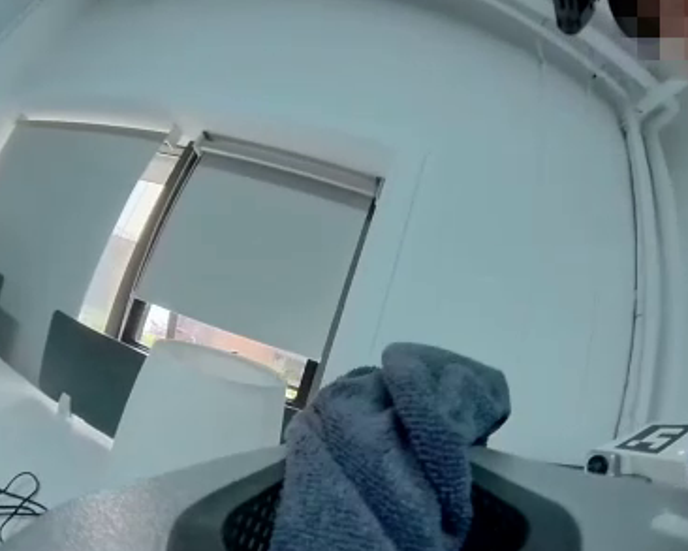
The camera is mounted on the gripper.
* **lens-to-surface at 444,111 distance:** 90cm
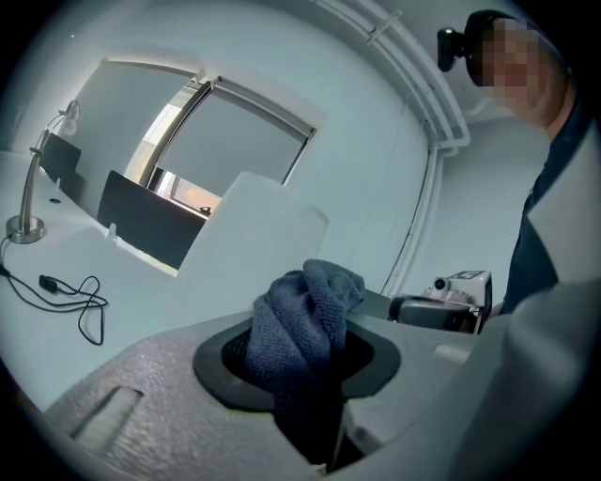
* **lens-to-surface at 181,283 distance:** 12cm
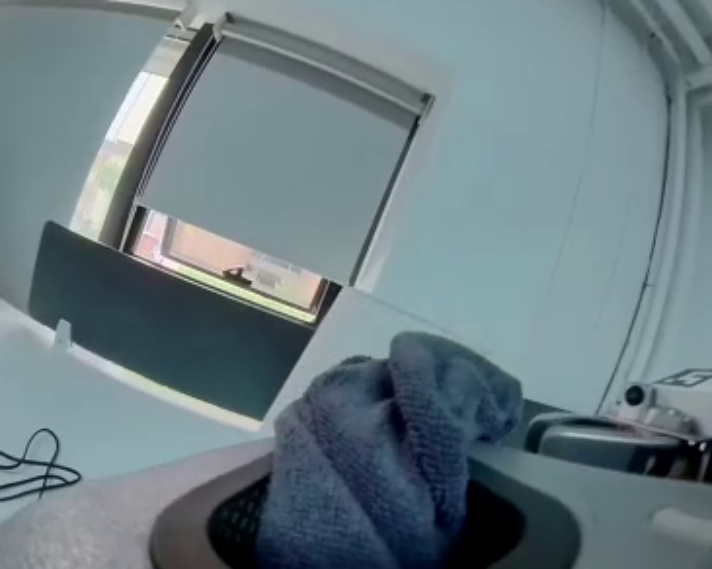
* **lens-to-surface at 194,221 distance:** 80cm
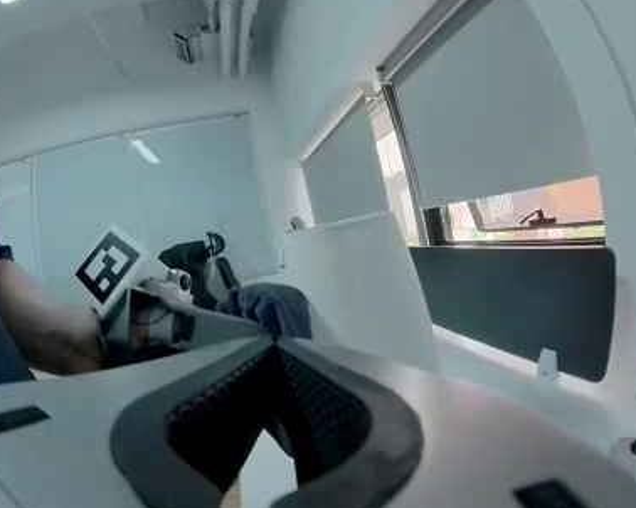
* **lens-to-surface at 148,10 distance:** 159cm
